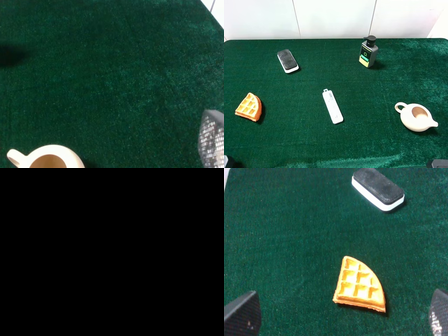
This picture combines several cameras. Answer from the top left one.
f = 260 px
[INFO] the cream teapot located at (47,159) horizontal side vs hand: Left.
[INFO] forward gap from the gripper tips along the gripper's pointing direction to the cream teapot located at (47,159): 16.2 cm.
